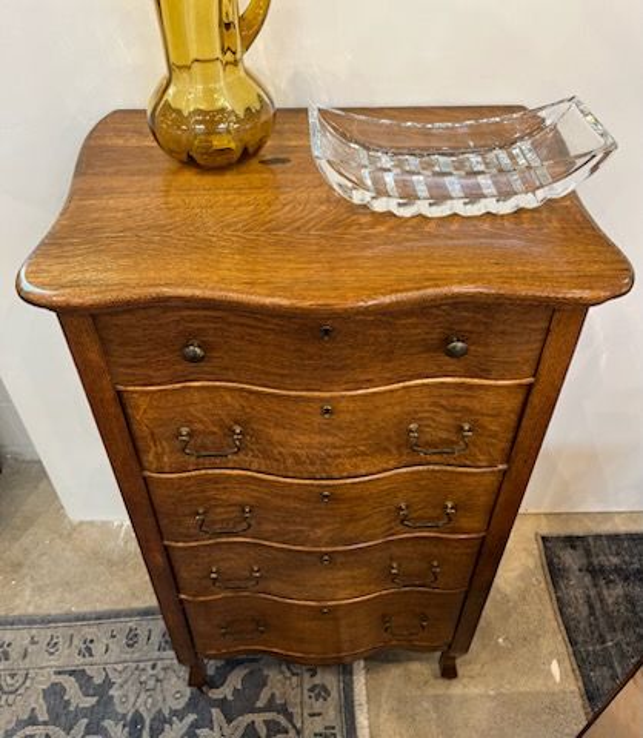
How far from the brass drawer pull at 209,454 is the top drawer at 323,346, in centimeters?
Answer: 28.7
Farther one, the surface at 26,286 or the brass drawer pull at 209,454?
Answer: brass drawer pull at 209,454
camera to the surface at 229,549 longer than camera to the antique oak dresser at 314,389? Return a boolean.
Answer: True
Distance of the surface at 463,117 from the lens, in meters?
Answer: 1.755
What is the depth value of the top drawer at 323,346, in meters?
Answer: 1.509
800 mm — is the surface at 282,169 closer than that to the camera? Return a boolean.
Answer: False
